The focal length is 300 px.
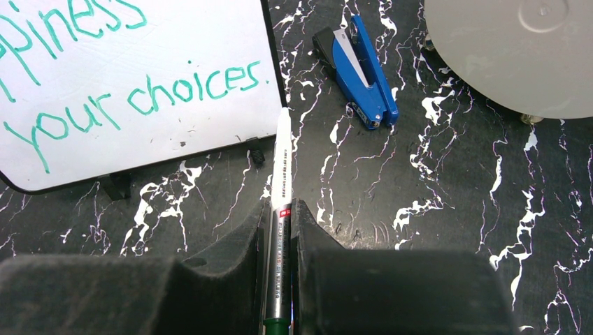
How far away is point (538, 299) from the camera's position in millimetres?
313

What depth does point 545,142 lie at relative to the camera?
0.37 meters

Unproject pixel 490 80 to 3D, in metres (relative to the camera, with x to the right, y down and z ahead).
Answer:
(0.223, -0.104, 0.346)

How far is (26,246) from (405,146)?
0.44m

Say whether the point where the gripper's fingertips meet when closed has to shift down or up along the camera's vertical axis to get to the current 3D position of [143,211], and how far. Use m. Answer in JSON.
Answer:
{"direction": "down", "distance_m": 0.028}

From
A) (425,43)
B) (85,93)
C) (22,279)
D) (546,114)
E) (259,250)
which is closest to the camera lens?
(22,279)

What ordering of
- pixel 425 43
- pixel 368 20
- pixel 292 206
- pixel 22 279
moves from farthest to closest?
pixel 368 20 → pixel 425 43 → pixel 292 206 → pixel 22 279

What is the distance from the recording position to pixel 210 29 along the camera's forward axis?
25.9 cm

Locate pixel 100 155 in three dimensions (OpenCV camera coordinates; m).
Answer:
(-0.202, -0.016, 0.308)

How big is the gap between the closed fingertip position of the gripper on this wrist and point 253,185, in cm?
20.2

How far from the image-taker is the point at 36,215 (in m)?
0.33

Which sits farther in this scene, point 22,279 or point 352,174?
point 352,174

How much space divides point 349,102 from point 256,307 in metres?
0.33

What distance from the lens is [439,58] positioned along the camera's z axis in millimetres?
403

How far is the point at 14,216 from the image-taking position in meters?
0.33

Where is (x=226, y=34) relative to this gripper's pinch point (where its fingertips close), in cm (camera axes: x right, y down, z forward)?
(-5.3, -13.7, 11.4)

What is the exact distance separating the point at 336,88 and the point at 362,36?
0.07 metres

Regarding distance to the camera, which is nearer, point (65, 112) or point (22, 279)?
point (22, 279)

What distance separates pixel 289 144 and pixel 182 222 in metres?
0.22

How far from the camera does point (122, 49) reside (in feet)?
0.84

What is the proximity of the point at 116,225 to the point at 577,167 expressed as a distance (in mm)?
538

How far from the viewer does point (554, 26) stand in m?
0.26

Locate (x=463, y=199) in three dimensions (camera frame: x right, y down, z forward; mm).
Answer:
(191, 33, 345)

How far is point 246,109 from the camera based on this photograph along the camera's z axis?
1.014ft

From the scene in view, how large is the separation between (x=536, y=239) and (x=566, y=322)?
0.08 m

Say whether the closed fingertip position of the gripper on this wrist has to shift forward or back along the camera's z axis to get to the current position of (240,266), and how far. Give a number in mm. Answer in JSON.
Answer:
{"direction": "back", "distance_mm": 77}

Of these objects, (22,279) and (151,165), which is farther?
(151,165)
